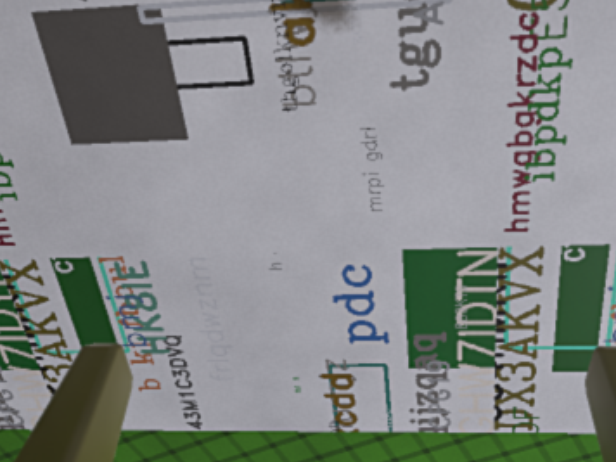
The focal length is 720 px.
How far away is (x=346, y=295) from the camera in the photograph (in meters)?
0.206

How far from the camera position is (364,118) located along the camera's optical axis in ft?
0.574

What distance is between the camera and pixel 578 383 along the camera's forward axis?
0.702 ft

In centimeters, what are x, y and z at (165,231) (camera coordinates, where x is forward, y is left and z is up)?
(20.1, 3.9, 0.0)

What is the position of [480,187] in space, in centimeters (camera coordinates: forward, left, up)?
(18.2, -4.4, 1.1)

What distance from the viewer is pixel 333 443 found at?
24.1 centimetres

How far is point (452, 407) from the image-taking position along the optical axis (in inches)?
8.88

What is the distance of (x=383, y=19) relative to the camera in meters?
0.161

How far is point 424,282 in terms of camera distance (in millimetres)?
200

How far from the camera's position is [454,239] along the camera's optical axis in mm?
191

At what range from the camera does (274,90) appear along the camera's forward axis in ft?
0.570

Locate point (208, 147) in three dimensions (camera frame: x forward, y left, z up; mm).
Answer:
(185, 25, 21)
